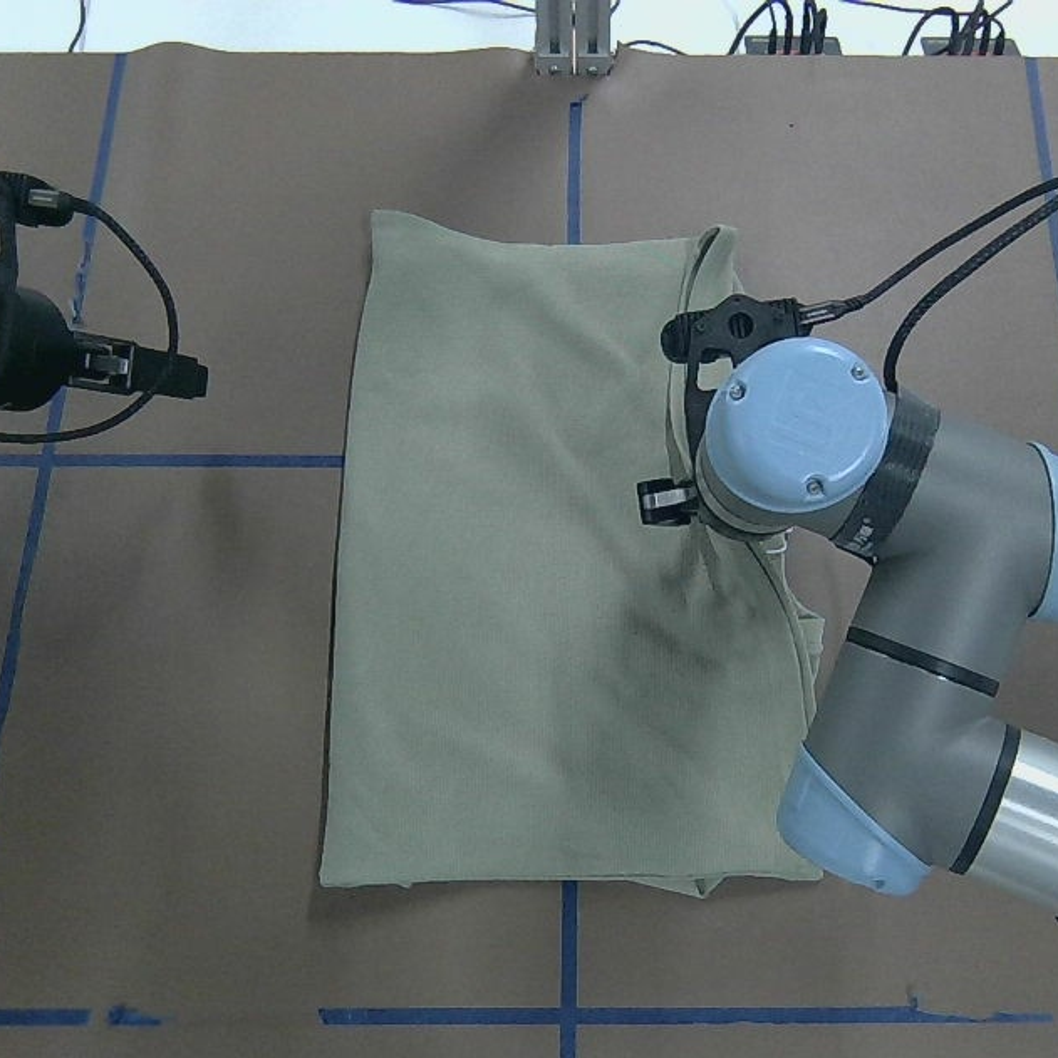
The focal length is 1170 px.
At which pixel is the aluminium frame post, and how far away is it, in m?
(572, 37), 0.986 m
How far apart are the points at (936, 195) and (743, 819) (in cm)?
56.0
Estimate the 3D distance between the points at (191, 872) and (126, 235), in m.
0.530
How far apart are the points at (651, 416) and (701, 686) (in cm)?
22.0
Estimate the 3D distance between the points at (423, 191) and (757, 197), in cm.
28.1
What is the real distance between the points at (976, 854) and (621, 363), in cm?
51.9
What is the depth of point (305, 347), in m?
0.934
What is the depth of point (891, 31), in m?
1.195
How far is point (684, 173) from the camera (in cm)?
100.0
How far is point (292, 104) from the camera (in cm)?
102.4
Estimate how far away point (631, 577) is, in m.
0.855
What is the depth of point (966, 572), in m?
0.531
